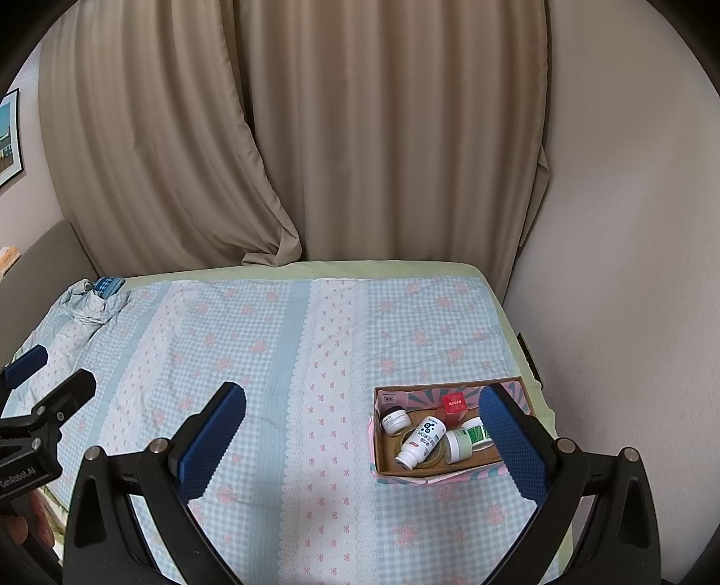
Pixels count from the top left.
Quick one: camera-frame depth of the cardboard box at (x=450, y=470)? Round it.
0.39 m
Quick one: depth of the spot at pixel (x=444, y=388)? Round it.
0.51 m
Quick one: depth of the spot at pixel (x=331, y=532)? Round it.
0.37 m
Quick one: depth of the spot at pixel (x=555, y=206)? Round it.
0.65 m
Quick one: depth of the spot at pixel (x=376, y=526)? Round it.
0.38 m
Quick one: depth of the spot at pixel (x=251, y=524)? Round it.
0.37 m
